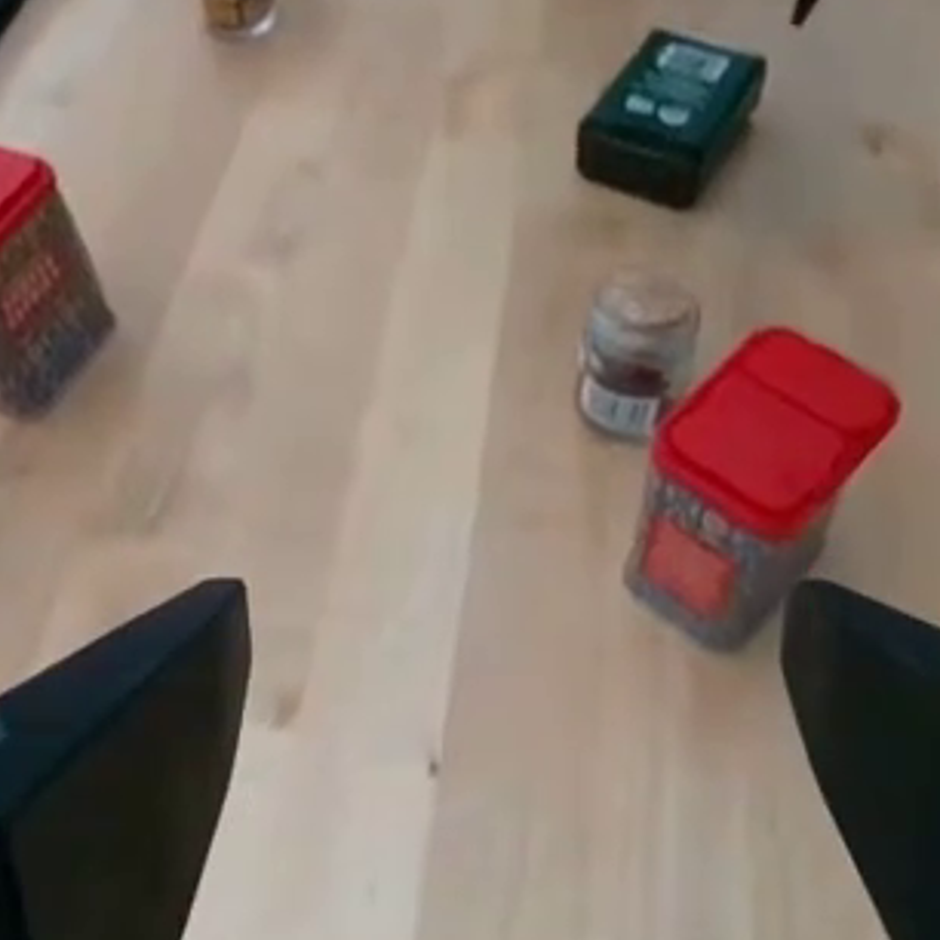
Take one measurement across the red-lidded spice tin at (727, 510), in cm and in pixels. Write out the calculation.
Physical span: about 9.6 cm
Edge pixels: (665, 617), (822, 349)
Span in the image = sqrt((822 - 665)^2 + (617 - 349)^2) = 311 px
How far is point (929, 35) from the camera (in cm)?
51.0
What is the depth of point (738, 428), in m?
0.27
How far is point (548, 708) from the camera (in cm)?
31.4
